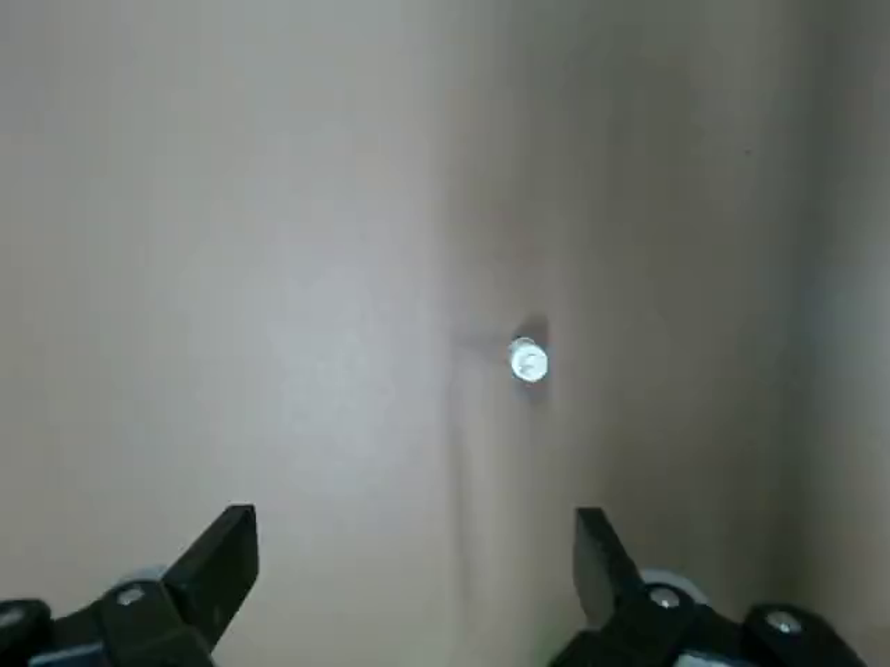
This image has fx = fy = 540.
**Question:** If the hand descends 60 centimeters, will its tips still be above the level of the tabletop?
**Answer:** No.

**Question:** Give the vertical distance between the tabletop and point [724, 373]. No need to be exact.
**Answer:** 0 centimeters.

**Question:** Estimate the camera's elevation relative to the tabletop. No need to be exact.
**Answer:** 54 centimeters.

